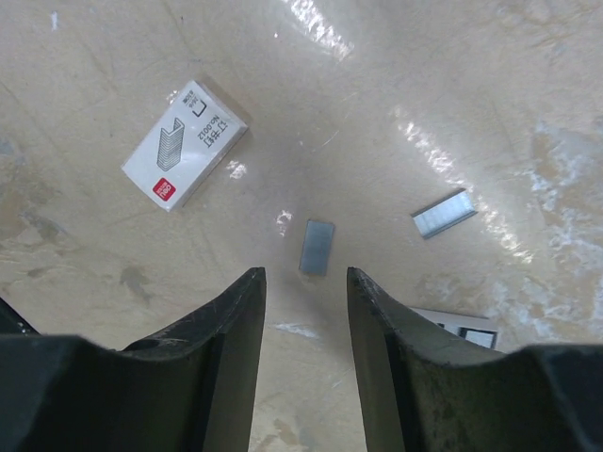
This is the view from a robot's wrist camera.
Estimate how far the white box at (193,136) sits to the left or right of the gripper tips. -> left 50 mm
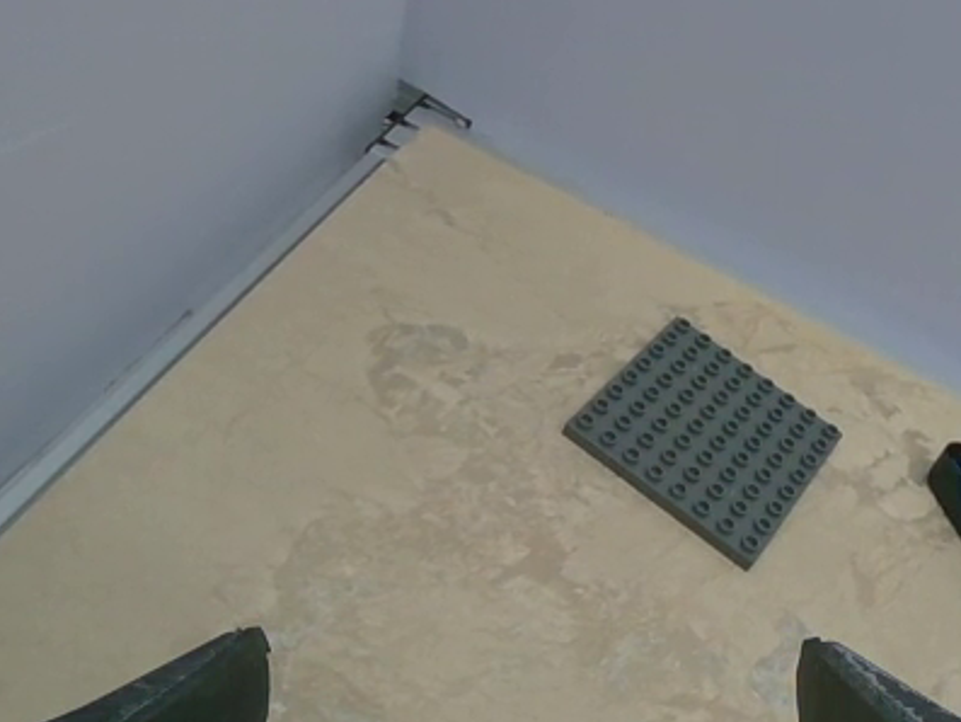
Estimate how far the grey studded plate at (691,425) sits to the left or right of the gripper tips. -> right 72 mm
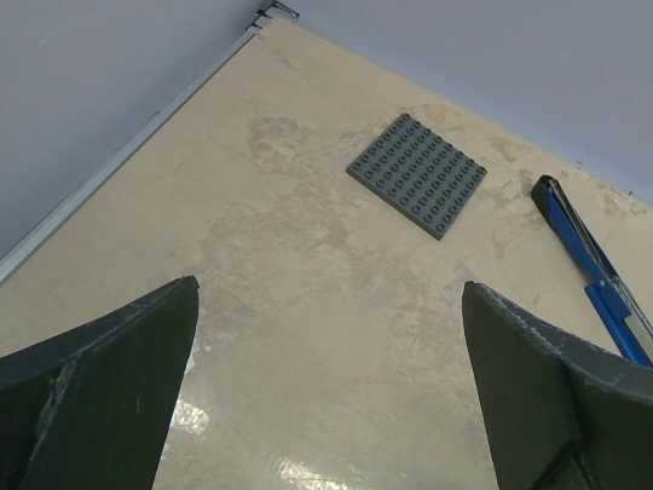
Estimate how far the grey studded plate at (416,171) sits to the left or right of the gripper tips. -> right 80 mm
